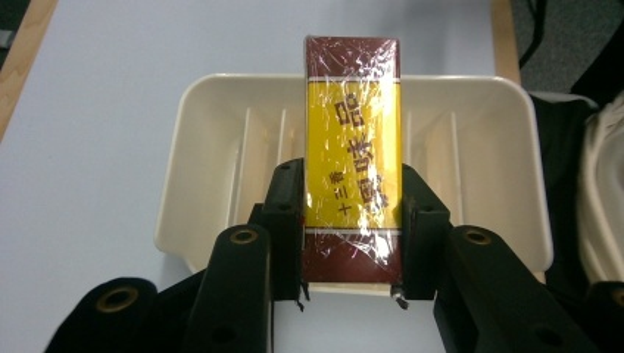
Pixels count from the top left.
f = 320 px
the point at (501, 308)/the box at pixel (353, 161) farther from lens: The box at pixel (353, 161)
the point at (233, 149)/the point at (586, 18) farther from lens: The point at (586, 18)
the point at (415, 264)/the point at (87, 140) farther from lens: The point at (87, 140)
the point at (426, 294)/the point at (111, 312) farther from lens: The point at (426, 294)
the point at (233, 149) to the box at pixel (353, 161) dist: 225 millimeters
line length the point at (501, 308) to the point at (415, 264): 28 millimeters
